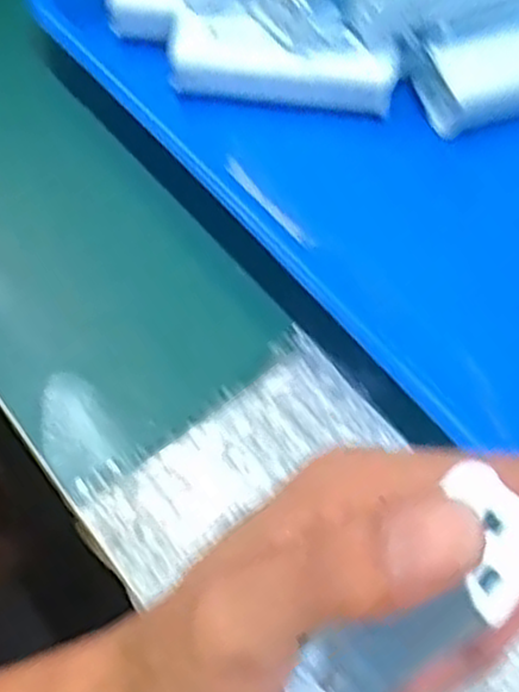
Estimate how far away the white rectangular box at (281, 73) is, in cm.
40.3
